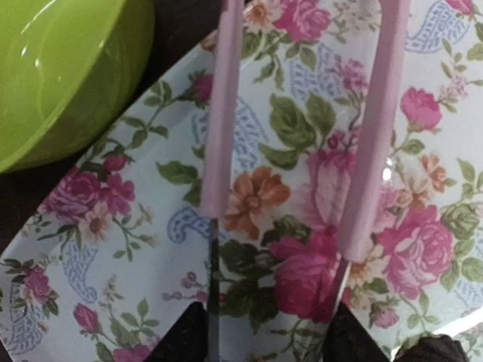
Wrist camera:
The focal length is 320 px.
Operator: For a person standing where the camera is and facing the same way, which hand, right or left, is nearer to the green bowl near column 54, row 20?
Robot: Left
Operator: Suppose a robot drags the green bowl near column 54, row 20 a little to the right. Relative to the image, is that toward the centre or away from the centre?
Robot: Toward the centre
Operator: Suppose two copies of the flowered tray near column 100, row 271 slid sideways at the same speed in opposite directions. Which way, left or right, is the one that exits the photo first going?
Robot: Left
